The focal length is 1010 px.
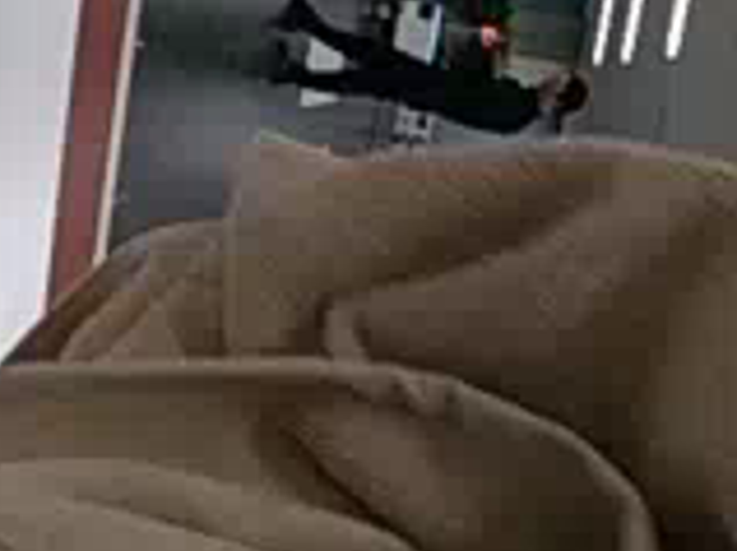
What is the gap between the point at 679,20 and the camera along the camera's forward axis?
27.347 feet

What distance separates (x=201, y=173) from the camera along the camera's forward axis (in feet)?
14.275

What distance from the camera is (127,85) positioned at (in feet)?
10.255

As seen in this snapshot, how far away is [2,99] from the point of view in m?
0.491

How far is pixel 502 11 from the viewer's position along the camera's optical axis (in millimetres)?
11752

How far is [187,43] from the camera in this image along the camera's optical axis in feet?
12.273

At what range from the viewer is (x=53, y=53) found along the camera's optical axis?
53.9 cm

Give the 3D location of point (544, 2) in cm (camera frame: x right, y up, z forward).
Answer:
(200.2, 316.7, 1166.1)

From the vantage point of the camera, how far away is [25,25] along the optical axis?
19.57 inches

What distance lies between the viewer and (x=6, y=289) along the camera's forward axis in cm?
54.5
